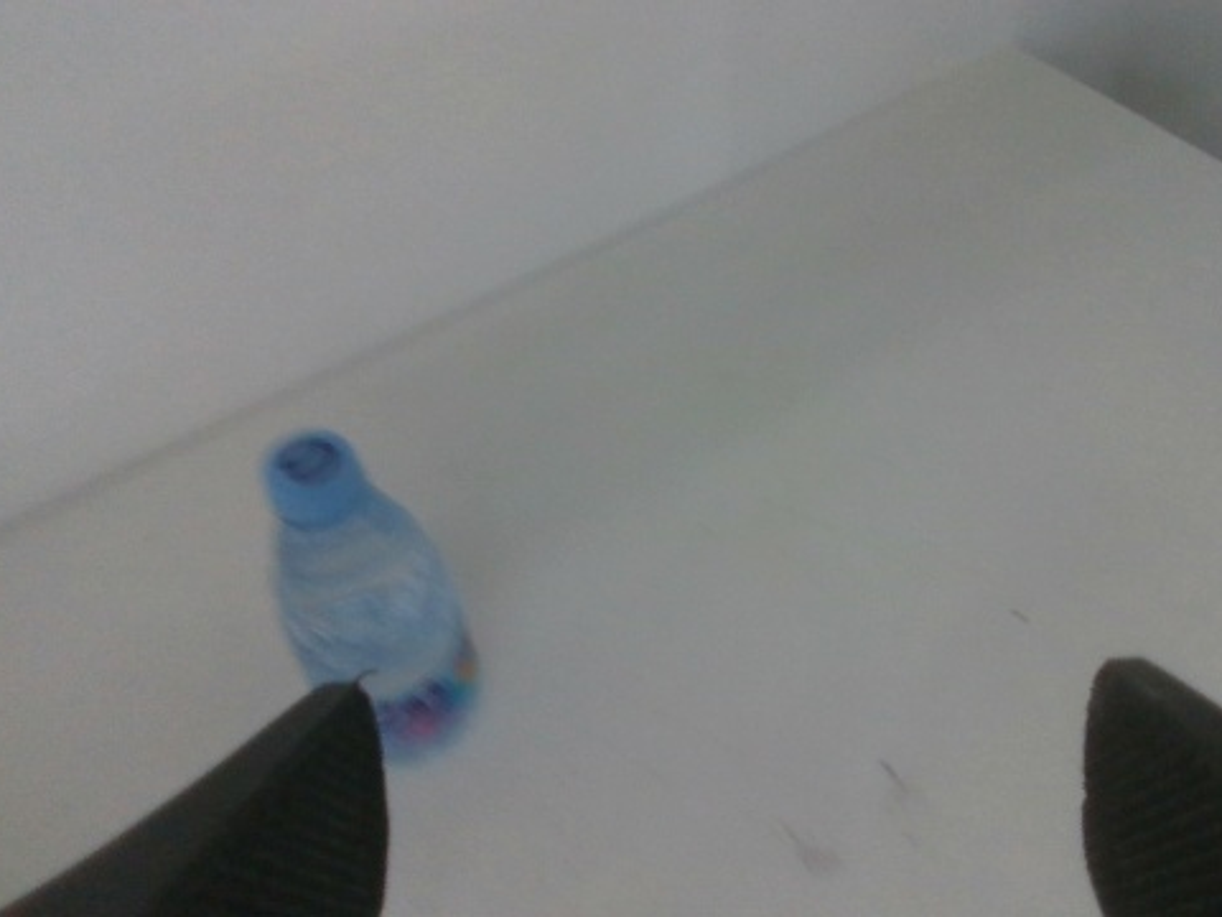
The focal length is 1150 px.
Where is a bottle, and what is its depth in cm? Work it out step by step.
Position in the image: (367, 602)
Edges: (286, 630), (439, 554)
Size in the image = sqrt((439 - 286)**2 + (630 - 554)**2) = 171 px
True size ~ 6.3 cm
Depth = focal length * true size / size in the image = 1150 * 6.3 / 171 = 42.4 cm
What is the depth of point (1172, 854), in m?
0.101
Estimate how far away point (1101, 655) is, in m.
0.520
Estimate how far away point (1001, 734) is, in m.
0.496
